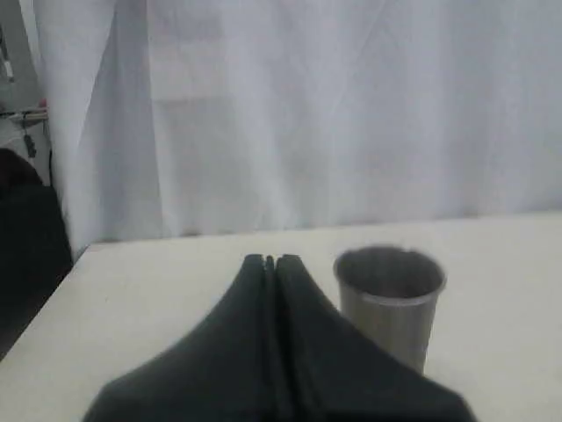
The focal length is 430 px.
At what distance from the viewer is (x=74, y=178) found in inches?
25.44

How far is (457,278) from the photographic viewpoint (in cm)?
55.9

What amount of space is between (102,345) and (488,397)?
37.9 centimetres

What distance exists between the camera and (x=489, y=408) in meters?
0.369

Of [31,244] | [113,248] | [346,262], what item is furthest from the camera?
[113,248]

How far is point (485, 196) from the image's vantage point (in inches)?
28.83

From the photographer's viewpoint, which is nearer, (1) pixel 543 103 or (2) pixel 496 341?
(2) pixel 496 341

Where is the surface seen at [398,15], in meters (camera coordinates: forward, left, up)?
(0.622, -0.170, 0.251)

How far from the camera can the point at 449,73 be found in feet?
2.156

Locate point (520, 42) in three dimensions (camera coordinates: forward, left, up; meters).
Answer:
(0.655, -0.361, 0.223)

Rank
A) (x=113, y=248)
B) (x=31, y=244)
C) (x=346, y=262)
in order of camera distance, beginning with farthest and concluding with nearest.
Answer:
(x=113, y=248)
(x=31, y=244)
(x=346, y=262)

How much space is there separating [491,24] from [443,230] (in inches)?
12.40

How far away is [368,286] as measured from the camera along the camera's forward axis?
38.9cm

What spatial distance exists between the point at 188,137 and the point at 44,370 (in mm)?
348

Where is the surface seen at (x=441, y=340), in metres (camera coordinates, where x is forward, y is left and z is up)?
(0.451, -0.168, -0.154)

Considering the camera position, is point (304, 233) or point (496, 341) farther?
point (304, 233)

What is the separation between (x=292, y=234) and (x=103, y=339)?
32.4 centimetres

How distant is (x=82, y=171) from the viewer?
646mm

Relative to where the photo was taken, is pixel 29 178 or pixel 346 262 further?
pixel 29 178

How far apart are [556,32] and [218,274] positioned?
0.616m

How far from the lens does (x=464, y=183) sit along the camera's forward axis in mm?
720

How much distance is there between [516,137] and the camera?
703mm

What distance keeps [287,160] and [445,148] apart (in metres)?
0.255
